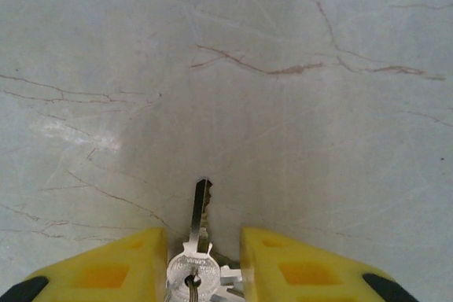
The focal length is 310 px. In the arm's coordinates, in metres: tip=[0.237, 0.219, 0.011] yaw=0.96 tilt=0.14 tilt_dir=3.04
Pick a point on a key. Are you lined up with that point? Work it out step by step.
Key: pixel (198, 212)
Going straight down, the gripper lands at: (202, 243)
Offset right in the picture ≈ -0.001 m
Offset up in the picture ≈ 0.010 m
Picture right, in the arm's axes = (cos(yaw), sin(yaw)) = (cos(0.96), sin(0.96)) = (0.574, 0.819)
Picture up, in the arm's axes = (-sin(yaw), cos(yaw)) = (-0.819, 0.574)
Move = offset right × picture right + offset up × picture up = -0.001 × (0.574, 0.819) + 0.010 × (-0.819, 0.574) = (-0.009, 0.005) m
Target = tip + move = (0.237, 0.219) + (-0.009, 0.005) = (0.228, 0.224) m
Distance to move = √((-0.009)² + 0.005²) = 0.010 m
Lined up (within 0.02 m)? 0.010 < 0.02, so yes
